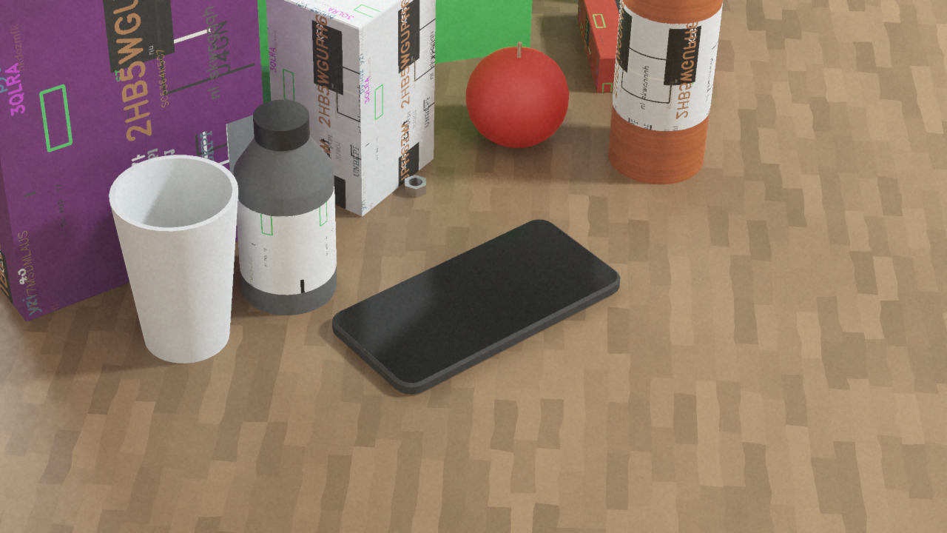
How much larger is the depth of the nut located at (415,186) than that of pixel (792,494)? Roughly is fine. Use a full sentence. The camera's distance to the nut located at (415,186) is greater than its distance to pixel (792,494) by 19 centimetres.
What's the depth of the cup located at (181,257) in this frame? Roughly is fine. Use a full sentence. The estimated depth of the cup located at (181,257) from the camera is 99 centimetres.
Checking: how far is the cup located at (181,257) from the bottle located at (285,214)? Roughly is fine. Use a full sentence. The straight-line distance between the cup located at (181,257) and the bottle located at (285,214) is 7 centimetres.
Camera-to-phone located at (474,306) range? Roughly is fine. Use a full sentence. The phone located at (474,306) lies at roughly 108 centimetres from the camera.
Please report the distance between the lens and pixel (655,103). Roughly is fine. Use a full sentence. Seen from the camera, pixel (655,103) lies at a depth of 115 centimetres.
Is the separation between the bottle located at (285,214) and the camera under 200 centimetres? yep
